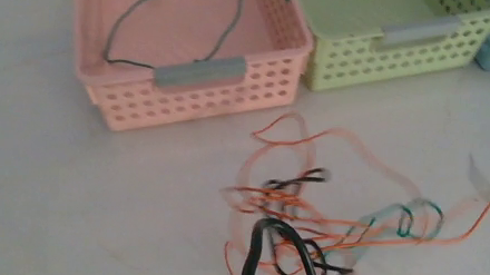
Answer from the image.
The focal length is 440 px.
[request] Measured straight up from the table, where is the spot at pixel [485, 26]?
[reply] ~0.065 metres
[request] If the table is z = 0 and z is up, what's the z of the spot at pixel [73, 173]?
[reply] ~0.000 metres
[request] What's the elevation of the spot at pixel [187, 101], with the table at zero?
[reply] ~0.036 metres
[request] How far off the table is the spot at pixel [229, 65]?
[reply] ~0.082 metres
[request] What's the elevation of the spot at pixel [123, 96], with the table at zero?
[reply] ~0.055 metres
